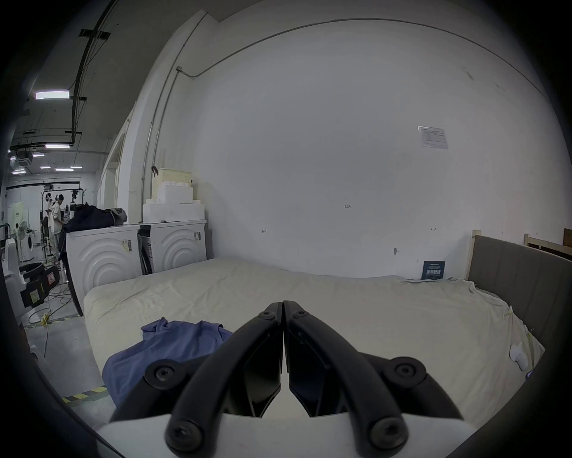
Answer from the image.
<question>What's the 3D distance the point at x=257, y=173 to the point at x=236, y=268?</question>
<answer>roughly 77 cm</answer>
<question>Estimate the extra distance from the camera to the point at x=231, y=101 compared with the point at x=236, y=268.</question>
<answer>roughly 27 cm</answer>
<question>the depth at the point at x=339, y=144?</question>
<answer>roughly 105 cm</answer>
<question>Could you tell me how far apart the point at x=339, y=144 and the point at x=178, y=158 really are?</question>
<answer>roughly 201 cm</answer>
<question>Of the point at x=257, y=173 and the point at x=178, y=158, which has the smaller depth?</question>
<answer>the point at x=257, y=173</answer>
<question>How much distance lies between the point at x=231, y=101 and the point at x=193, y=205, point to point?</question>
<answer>roughly 118 cm</answer>
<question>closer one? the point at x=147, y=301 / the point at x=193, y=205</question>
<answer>the point at x=147, y=301</answer>
